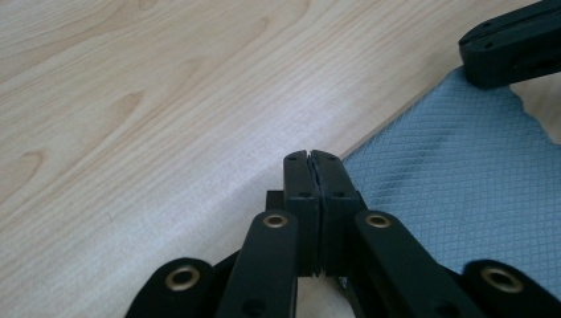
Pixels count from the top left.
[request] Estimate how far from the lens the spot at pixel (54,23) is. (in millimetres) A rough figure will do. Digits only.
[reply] 162
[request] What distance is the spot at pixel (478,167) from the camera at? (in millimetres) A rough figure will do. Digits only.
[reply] 129
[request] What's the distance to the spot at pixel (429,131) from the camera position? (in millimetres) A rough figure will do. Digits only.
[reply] 134
